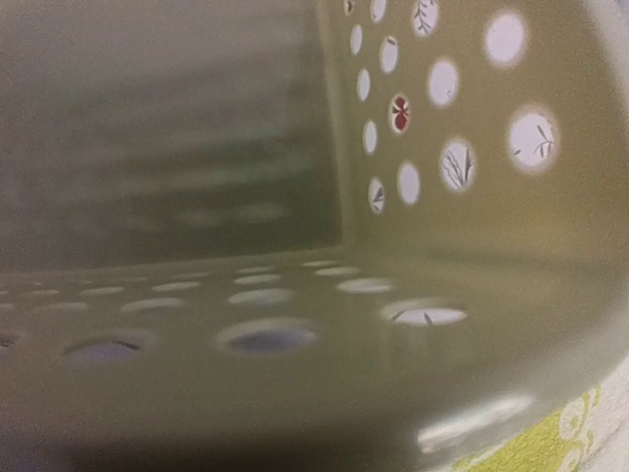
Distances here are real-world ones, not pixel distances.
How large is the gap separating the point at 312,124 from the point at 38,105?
0.314ft

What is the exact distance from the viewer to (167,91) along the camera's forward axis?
92 mm

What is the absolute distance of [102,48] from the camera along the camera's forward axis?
3.45 inches

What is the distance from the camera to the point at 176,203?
0.302 feet

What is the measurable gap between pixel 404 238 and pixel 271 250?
42 mm

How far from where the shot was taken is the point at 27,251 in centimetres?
8.2

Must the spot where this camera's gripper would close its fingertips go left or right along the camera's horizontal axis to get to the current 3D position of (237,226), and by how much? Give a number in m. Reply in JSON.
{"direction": "left", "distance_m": 0.022}

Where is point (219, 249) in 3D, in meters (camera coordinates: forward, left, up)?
(0.094, 0.026, -0.005)

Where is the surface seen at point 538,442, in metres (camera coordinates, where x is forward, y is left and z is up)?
(0.115, -0.111, -0.103)

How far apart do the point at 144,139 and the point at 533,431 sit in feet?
0.650

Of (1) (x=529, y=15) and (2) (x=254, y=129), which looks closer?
(1) (x=529, y=15)

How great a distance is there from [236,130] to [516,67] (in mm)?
79

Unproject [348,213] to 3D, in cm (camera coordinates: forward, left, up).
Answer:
(9.8, -1.1, 0.5)

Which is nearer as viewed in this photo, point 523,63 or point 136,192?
point 523,63

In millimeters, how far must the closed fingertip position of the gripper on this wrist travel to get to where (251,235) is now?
54

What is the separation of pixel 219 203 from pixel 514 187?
3.06 inches

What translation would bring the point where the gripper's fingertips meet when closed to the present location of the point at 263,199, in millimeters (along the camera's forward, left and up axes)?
(3, 14, 61)

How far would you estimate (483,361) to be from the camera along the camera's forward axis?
0.022 m

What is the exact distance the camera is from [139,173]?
90 millimetres

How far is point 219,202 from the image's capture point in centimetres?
9.4

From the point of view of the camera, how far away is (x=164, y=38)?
9.2 cm

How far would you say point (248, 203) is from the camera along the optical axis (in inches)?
3.78

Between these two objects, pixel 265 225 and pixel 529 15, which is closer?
pixel 529 15

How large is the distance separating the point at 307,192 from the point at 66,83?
0.092 m
